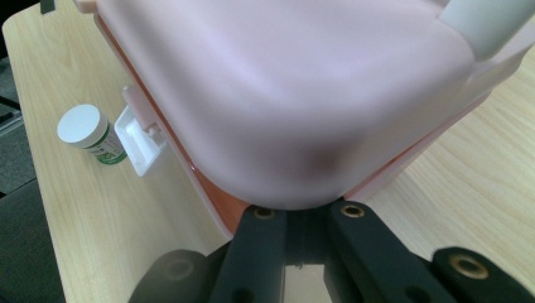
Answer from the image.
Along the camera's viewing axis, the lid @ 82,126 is 0.246 m out.
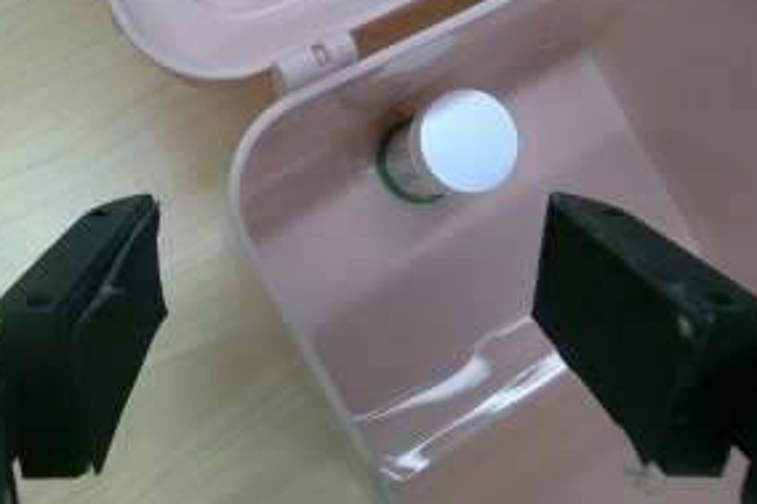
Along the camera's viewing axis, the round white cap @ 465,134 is 0.217 m out.
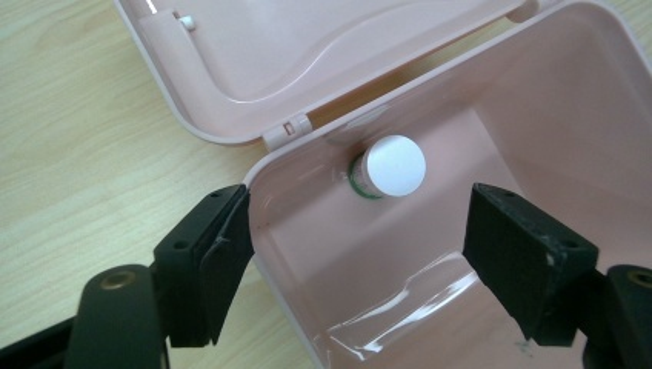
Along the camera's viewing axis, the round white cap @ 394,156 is 0.215 m out.
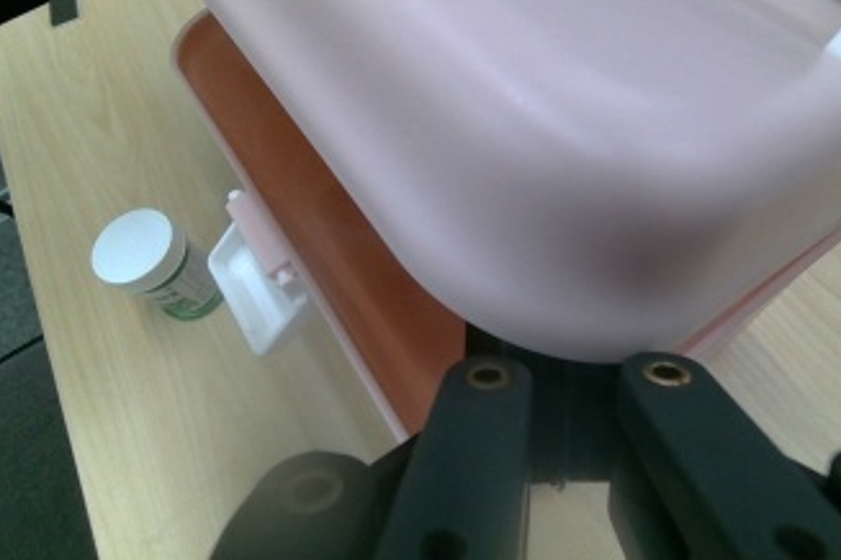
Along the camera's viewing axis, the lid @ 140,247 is 0.267 m out.
